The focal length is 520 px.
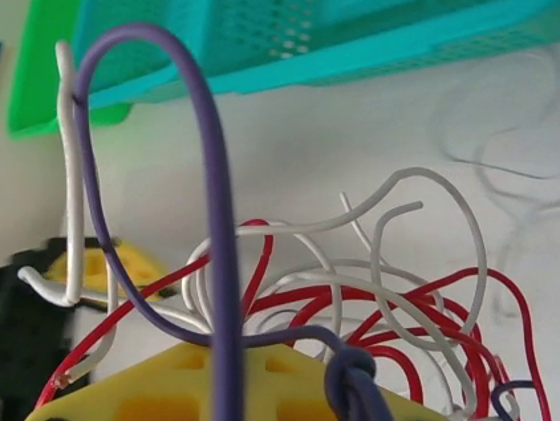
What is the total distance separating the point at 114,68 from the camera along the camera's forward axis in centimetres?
58.3

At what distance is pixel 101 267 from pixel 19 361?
60 mm

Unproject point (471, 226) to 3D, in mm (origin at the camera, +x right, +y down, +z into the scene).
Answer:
(108, 9, 306)

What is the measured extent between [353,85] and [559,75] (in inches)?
5.66

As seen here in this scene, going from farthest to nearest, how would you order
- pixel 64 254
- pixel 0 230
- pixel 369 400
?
pixel 0 230, pixel 64 254, pixel 369 400

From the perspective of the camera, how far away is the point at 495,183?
0.310 metres

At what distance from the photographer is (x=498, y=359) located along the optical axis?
293 millimetres

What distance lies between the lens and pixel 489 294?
0.995 ft

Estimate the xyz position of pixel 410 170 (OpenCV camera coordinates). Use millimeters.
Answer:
(82, -26, 338)

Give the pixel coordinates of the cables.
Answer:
[340, 314]

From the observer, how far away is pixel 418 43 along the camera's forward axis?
0.773ft

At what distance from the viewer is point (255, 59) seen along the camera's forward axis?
392 millimetres

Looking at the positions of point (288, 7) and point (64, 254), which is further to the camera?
point (288, 7)

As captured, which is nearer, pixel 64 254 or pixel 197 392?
pixel 197 392

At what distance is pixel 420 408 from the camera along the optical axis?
70 millimetres

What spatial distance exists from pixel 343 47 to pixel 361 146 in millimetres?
124

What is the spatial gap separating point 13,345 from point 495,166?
0.276 metres

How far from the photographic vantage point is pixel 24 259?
260mm
